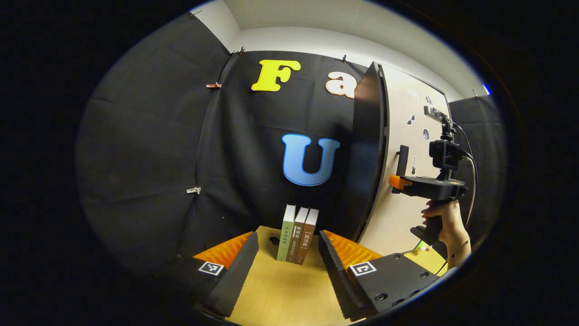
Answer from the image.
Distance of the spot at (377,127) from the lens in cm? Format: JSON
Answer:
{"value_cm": 38}
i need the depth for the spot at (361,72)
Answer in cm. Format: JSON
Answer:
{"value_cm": 81}
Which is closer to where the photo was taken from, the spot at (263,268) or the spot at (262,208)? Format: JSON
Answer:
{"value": "spot at (263,268)"}
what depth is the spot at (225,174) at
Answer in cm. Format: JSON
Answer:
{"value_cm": 84}
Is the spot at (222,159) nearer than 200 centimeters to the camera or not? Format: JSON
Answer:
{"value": true}
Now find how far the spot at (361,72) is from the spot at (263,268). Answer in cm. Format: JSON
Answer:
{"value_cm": 154}
